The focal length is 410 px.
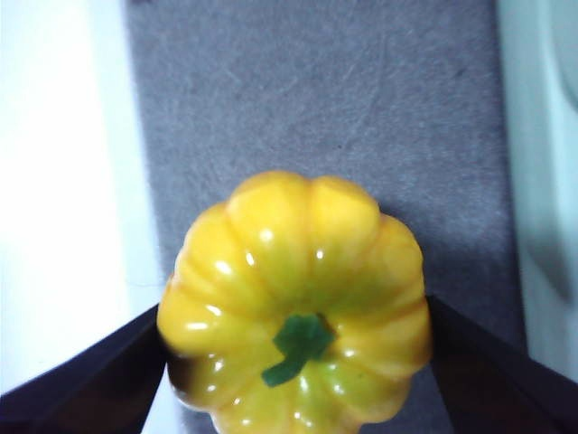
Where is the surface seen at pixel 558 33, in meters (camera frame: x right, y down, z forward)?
(0.076, -0.053, 0.118)

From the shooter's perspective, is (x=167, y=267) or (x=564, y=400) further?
(x=167, y=267)

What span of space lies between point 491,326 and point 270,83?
145mm

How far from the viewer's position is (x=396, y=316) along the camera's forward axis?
0.102 meters

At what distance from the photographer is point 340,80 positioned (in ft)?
0.588

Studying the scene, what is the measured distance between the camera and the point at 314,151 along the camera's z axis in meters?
0.180

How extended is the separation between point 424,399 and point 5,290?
0.636ft

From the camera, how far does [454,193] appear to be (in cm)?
18.0

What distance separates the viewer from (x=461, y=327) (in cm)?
9.9

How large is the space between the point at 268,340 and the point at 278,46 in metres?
0.132

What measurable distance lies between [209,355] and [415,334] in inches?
2.01

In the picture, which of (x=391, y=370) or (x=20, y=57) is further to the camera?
(x=20, y=57)

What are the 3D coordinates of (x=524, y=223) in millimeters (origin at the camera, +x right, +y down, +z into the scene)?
(83, 3, 149)

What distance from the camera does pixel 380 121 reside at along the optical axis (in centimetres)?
18.0

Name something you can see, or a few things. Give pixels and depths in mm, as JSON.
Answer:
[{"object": "short green stem", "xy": [297, 347], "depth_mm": 95}]

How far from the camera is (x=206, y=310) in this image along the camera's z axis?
0.097m

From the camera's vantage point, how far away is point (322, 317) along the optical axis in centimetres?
9.9

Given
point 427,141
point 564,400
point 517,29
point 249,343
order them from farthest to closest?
point 427,141 > point 517,29 > point 249,343 > point 564,400
